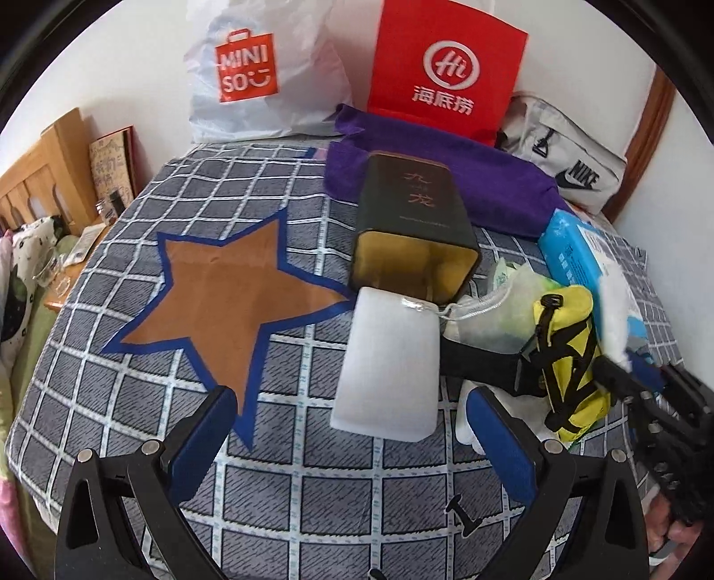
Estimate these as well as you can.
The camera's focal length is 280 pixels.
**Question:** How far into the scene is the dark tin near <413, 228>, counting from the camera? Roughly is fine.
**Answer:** It's about 151 mm away.

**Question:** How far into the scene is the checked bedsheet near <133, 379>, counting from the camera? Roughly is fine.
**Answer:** It's about 134 mm away.

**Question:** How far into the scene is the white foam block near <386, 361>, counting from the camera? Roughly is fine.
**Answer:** It's about 134 mm away.

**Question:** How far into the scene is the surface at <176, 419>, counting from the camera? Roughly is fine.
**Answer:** It's about 129 mm away.

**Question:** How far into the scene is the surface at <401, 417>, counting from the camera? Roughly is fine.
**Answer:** It's about 122 mm away.

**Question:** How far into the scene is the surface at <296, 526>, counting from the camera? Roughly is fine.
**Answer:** It's about 108 mm away.

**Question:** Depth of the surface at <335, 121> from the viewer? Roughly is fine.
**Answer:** That's 326 mm.

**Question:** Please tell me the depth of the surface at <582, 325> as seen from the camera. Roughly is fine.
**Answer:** Its depth is about 131 mm.

